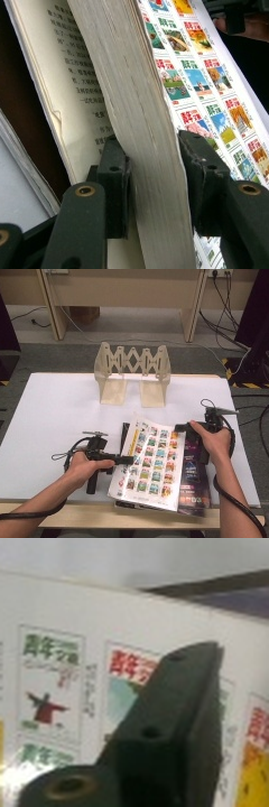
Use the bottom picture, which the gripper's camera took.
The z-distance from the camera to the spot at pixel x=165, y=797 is 2.9 in.
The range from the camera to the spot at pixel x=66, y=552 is 13.8 in.
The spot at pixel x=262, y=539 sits 7.4 in from the camera.
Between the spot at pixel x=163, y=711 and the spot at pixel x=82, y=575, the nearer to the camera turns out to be the spot at pixel x=163, y=711.
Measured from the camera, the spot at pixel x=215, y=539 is 8.4 in away.
